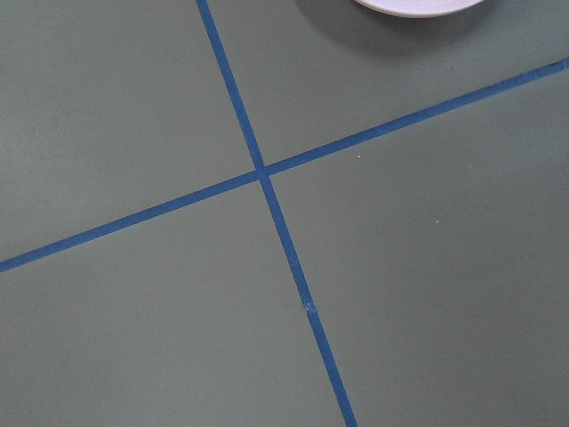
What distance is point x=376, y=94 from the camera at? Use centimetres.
39.9
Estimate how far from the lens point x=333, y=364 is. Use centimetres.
38.7
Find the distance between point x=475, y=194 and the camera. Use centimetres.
39.0
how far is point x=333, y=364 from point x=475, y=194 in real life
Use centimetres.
20.8
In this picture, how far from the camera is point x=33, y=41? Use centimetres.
41.8
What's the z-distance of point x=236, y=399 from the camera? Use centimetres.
39.0
